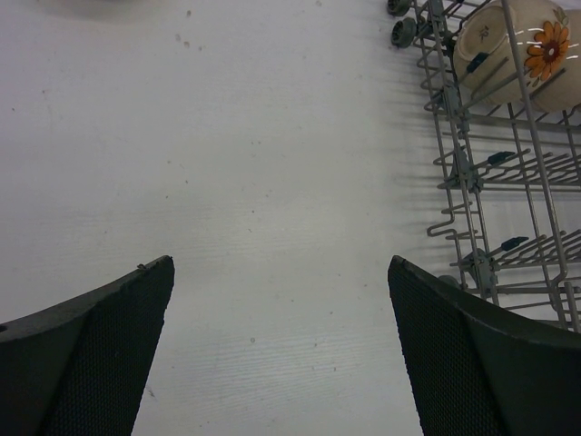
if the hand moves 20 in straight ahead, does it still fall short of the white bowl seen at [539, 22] no
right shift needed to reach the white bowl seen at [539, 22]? yes
